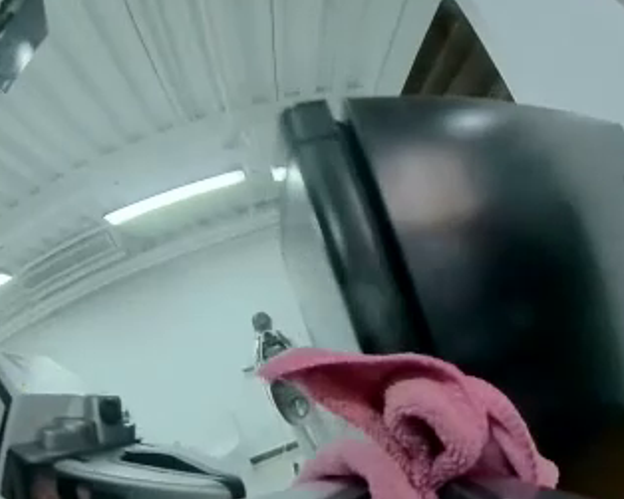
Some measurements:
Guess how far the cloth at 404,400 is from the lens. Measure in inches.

Around 3.1 in.

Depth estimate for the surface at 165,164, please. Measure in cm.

Around 257.7 cm.

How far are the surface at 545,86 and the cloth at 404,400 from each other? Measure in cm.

Around 162.6 cm.

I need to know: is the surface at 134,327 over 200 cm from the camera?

Yes.

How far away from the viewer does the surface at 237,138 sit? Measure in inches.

Around 85.6 in.

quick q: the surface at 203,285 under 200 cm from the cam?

No.

